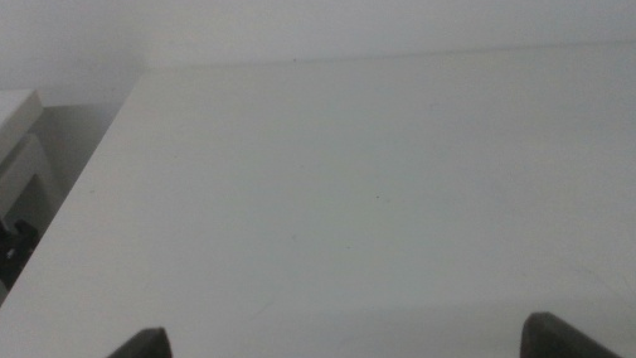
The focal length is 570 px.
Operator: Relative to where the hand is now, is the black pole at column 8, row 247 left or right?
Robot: left
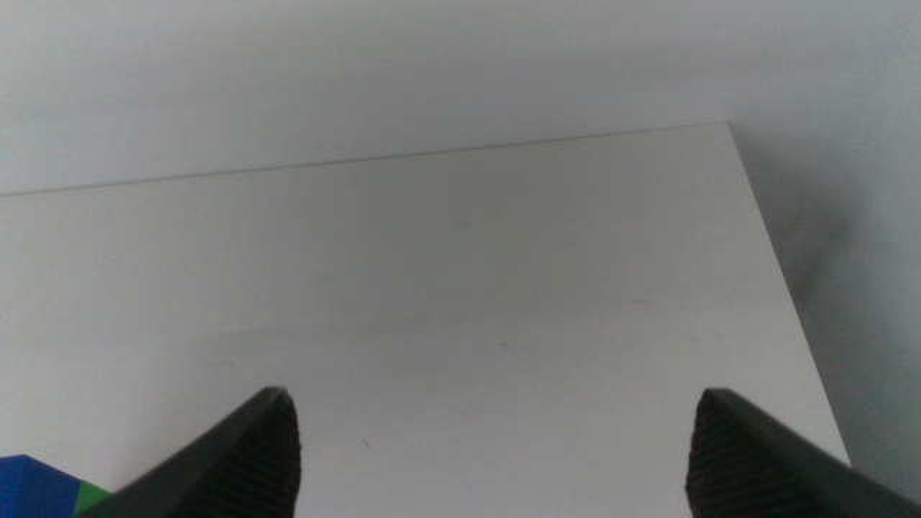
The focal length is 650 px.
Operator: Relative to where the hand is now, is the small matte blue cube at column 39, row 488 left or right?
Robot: left
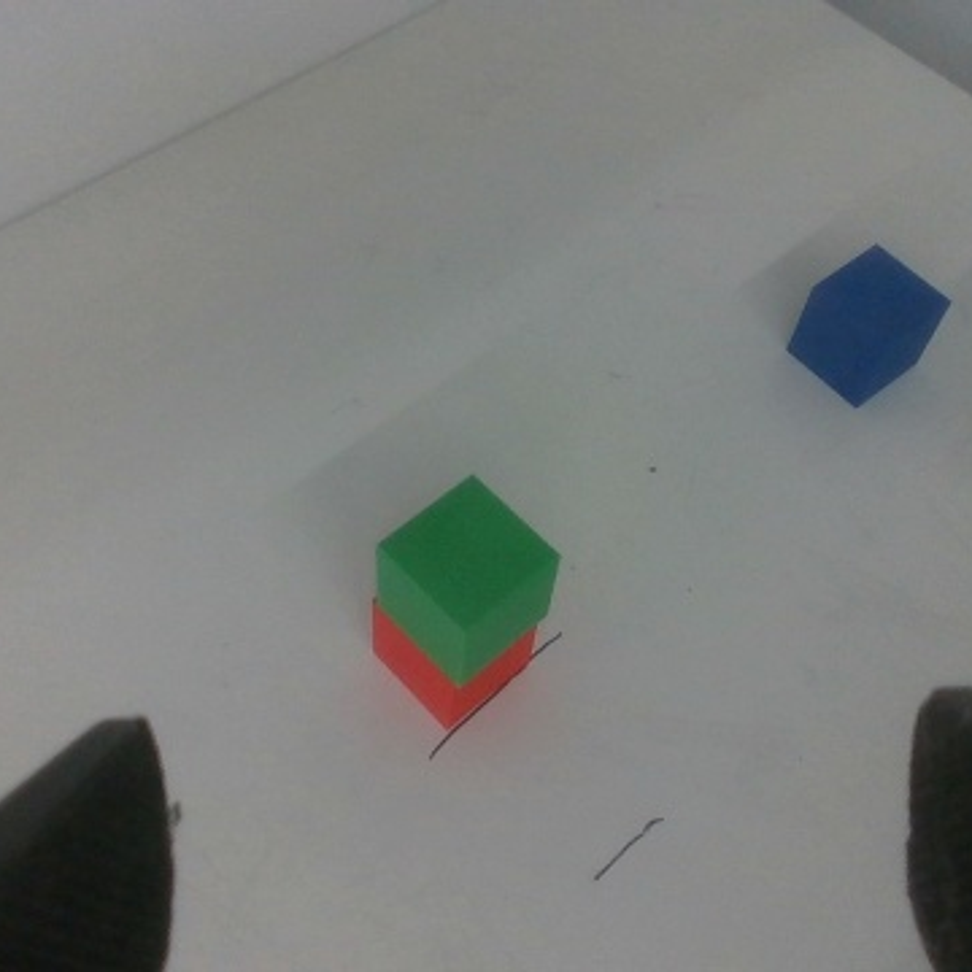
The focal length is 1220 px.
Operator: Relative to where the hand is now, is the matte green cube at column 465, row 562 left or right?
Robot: left
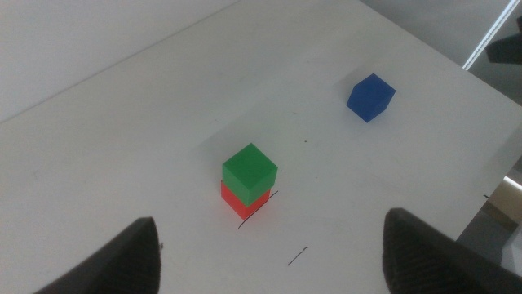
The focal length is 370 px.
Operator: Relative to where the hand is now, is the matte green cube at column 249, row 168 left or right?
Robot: left
